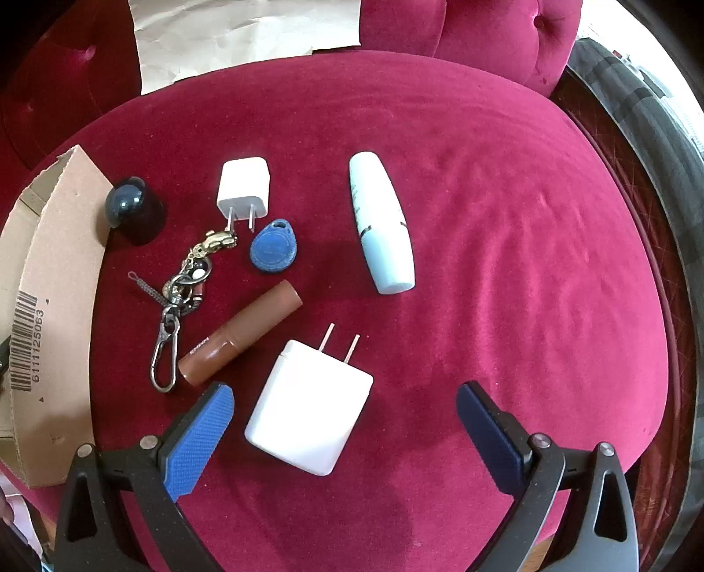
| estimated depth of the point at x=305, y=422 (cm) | 10 |
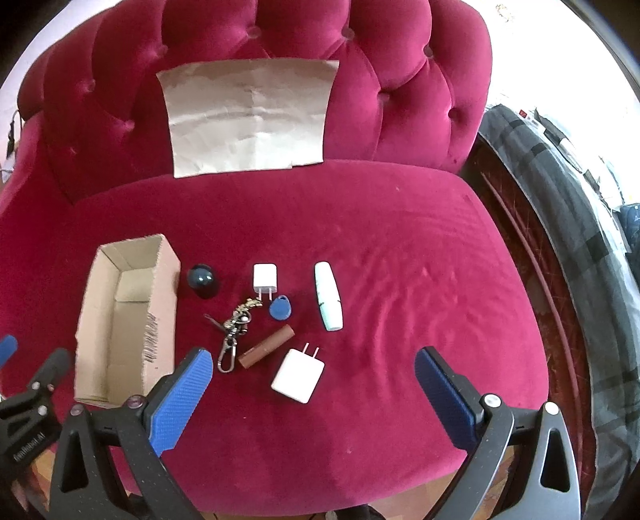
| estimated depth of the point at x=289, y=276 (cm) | 33 |
